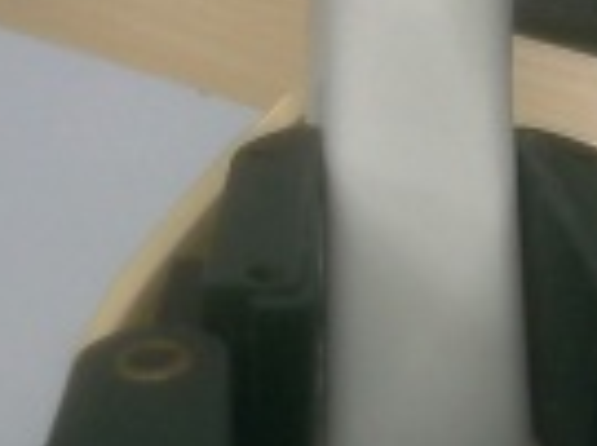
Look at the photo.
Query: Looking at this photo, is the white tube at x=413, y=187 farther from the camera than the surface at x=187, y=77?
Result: no
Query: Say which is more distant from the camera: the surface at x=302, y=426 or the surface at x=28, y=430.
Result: surface at x=28, y=430
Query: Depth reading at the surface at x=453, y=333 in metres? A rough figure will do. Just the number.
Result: 0.09
